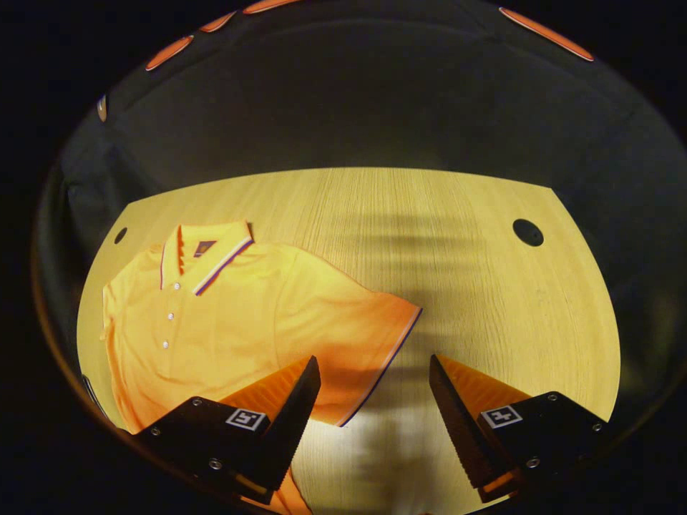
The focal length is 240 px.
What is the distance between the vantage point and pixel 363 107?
0.242 m

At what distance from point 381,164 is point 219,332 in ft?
1.154

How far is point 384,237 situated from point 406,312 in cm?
10.3

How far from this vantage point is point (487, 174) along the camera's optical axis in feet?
1.037

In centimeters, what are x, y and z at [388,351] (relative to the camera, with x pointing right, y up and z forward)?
(3.8, -9.3, 18.2)

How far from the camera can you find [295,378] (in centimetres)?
11.6

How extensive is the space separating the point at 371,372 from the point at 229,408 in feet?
0.432

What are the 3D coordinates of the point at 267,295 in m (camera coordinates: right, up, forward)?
(-0.079, -0.043, 0.224)

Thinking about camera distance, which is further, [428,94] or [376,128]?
[376,128]

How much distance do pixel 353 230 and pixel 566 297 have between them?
286 millimetres

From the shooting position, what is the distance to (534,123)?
0.596ft

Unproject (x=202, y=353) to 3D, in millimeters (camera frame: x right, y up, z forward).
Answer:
(-152, -110, 188)

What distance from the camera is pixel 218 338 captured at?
0.197 meters

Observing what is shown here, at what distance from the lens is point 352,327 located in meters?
0.199

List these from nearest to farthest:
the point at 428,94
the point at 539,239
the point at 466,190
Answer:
the point at 428,94 → the point at 539,239 → the point at 466,190

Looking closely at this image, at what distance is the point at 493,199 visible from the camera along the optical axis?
0.286m

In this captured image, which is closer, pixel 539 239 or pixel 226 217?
pixel 539 239

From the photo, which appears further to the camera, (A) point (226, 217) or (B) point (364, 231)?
(A) point (226, 217)

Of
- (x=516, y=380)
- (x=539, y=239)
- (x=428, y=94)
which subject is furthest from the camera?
(x=539, y=239)

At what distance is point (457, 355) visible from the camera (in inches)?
6.59

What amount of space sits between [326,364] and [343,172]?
1.042 feet

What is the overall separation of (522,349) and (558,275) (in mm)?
131

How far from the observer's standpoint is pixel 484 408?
2.58 inches
